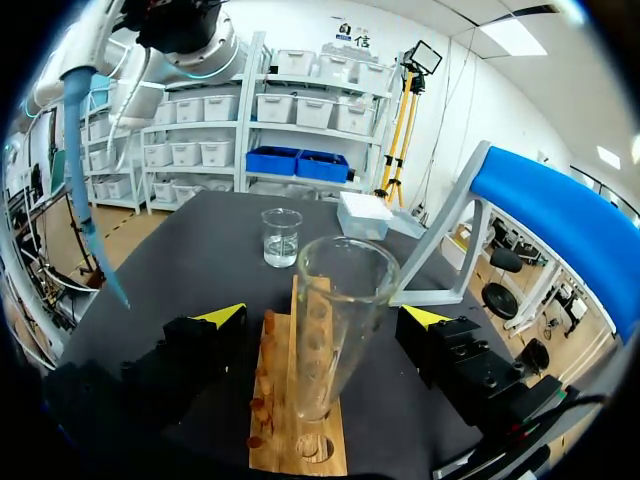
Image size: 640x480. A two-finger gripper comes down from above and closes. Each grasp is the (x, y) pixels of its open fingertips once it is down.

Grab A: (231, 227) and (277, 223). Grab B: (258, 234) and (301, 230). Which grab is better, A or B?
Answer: B

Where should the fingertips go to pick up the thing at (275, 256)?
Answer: [[255, 231], [306, 234]]

